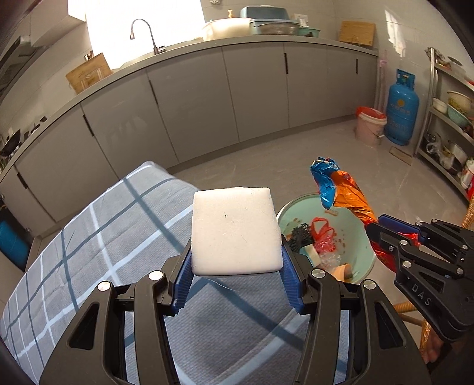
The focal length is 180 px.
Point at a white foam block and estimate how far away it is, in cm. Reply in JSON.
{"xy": [236, 235], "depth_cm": 10.5}
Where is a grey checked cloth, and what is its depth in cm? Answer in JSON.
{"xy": [237, 330], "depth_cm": 14.3}
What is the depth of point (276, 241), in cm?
10.3
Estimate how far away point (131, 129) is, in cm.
88.4
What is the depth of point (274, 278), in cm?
17.7
